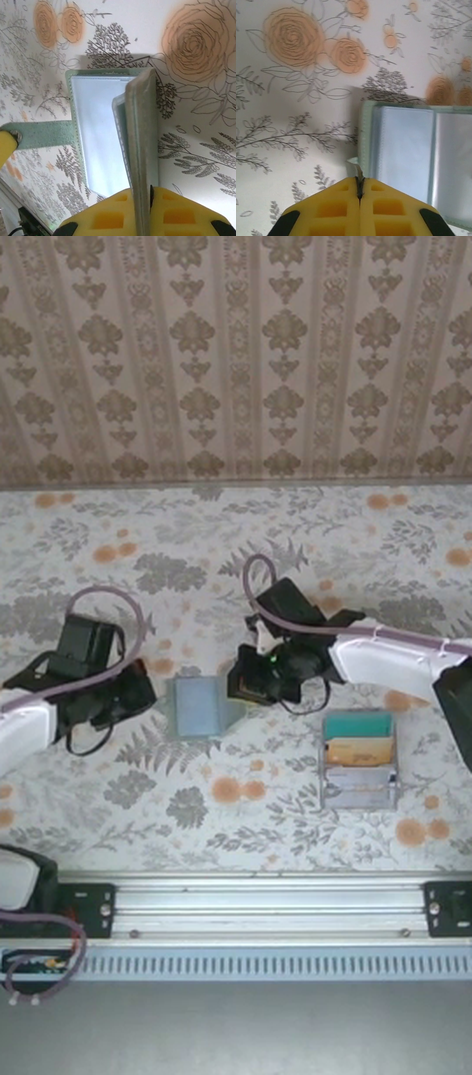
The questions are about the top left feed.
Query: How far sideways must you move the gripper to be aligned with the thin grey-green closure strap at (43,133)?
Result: Something like 7.9 centimetres to the left.
